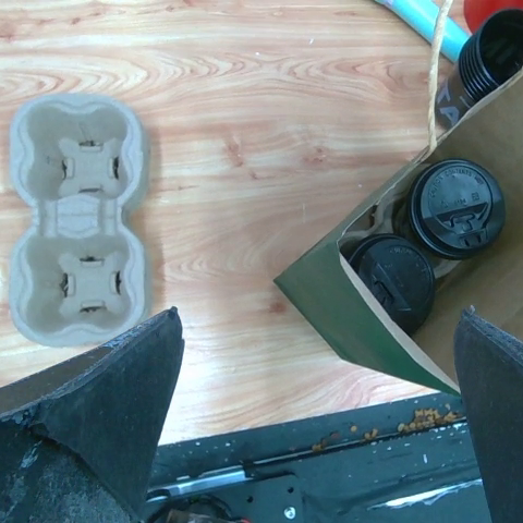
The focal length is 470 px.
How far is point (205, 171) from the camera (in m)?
0.490
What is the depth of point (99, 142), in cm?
43.4
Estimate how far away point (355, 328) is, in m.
0.314
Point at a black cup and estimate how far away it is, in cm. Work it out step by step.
Location: (450, 217)
Opposite edges: (427, 251), (483, 168)
Size in the image = sqrt((483 - 427)**2 + (251 - 168)**2) = 100 px
Real size ~ 9.0 cm
Depth = focal length * real size / size in the image = 470 * 9.0 / 100 = 42.3 cm
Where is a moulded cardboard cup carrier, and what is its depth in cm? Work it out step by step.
Location: (77, 136)
Opposite edges: (80, 95), (80, 344)
Size in the image = 344 - 95 = 249 px
Real size ~ 21.1 cm
Depth = focal length * real size / size in the image = 470 * 21.1 / 249 = 39.8 cm
